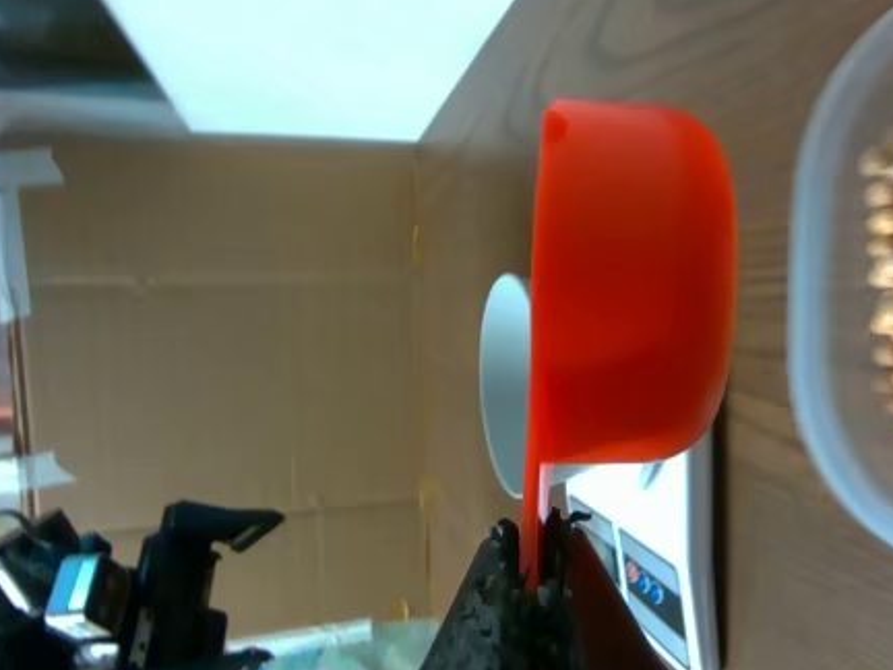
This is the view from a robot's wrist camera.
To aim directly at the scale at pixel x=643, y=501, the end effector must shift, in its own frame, down.
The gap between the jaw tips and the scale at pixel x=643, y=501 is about 273 mm.
